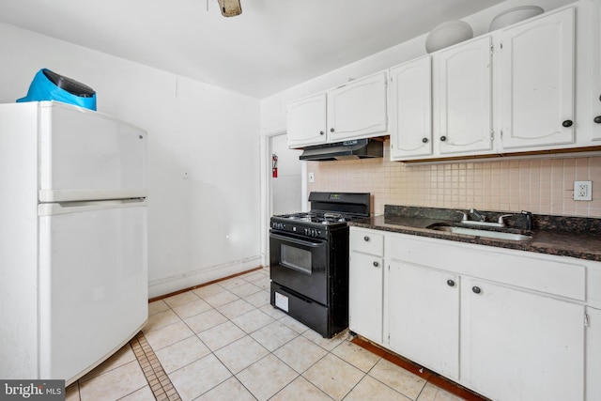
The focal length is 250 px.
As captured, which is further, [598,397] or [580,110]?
[580,110]

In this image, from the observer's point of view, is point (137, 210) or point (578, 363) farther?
point (137, 210)

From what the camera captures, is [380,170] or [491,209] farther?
[380,170]

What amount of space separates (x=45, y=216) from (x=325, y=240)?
1695 mm

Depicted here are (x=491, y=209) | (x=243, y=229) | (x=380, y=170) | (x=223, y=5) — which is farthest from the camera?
(x=243, y=229)

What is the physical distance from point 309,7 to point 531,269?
2.06 m

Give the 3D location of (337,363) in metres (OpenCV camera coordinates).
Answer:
(0.25, 1.12, 1.73)

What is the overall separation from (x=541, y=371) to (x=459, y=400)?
46cm

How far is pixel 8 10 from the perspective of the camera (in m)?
1.77

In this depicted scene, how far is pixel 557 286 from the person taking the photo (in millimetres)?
1134

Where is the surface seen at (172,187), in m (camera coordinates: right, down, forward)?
(-1.41, -0.15, 2.78)

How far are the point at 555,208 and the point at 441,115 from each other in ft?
2.93

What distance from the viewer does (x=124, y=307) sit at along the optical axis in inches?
71.4

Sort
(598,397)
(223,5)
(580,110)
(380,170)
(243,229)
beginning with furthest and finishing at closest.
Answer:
(243,229)
(380,170)
(223,5)
(580,110)
(598,397)

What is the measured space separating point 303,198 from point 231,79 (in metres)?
1.65

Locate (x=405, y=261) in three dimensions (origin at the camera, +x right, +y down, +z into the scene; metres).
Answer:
(0.68, 0.40, 1.64)

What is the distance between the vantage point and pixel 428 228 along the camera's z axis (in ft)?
5.57

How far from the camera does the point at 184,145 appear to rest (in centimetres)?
288

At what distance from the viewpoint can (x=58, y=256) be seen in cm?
140

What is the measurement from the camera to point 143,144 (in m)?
1.99

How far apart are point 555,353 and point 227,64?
3182 millimetres

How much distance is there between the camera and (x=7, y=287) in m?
1.40

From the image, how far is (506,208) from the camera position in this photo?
1739 millimetres
